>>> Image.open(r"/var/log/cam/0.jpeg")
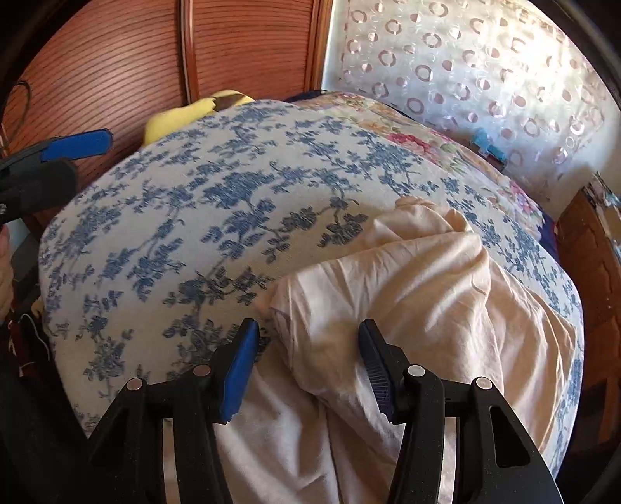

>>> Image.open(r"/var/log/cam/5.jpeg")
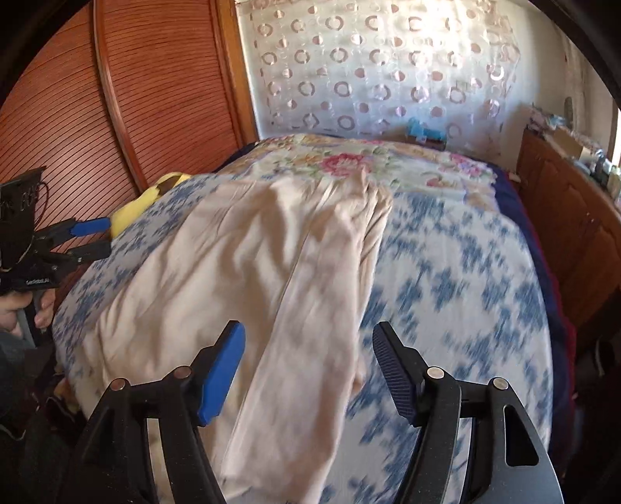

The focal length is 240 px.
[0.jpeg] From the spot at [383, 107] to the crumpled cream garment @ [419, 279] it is 50.8 inches.
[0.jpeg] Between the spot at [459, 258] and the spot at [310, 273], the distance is 3.6 inches.
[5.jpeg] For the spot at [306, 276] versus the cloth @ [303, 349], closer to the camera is the cloth @ [303, 349].
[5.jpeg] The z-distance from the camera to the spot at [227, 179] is 18.6 inches.
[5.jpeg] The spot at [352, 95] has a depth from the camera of 62.0 inches.
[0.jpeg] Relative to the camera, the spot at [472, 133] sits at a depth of 51.1 inches.
